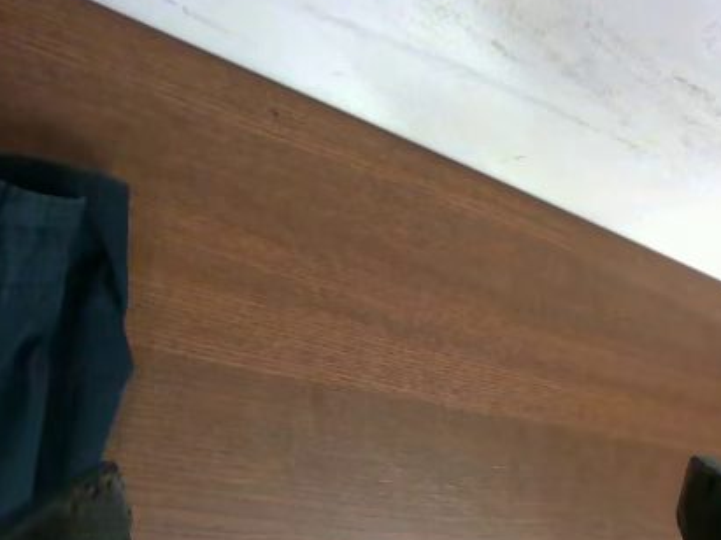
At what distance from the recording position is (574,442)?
0.380m

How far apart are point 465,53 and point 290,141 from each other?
0.350 feet

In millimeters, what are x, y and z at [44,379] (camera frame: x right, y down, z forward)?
(-118, 41, 223)

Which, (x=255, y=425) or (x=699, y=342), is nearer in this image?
(x=255, y=425)

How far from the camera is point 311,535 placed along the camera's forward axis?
293mm

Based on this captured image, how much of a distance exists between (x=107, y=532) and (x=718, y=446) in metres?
0.509

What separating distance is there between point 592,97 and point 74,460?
273 millimetres

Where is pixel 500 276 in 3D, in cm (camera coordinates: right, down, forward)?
(9.2, 0.4, 36.5)

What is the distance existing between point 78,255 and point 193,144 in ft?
0.271

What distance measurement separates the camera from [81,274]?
0.783ft

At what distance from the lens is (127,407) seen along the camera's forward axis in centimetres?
26.3

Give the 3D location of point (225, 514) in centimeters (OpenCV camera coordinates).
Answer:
(-6.4, 11.8, 27.6)

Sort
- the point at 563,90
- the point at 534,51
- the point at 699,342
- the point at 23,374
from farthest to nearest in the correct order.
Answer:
the point at 699,342, the point at 563,90, the point at 534,51, the point at 23,374

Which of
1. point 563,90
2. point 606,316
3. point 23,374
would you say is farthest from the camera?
point 606,316

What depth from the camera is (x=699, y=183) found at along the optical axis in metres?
0.316

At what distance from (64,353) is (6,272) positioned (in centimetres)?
4.4

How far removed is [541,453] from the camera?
0.366 metres

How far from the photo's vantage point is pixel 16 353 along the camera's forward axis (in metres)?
0.213

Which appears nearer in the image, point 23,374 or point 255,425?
point 23,374

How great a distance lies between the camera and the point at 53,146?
262 millimetres

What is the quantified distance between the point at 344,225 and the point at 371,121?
6.3cm

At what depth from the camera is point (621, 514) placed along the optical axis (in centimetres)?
39.4
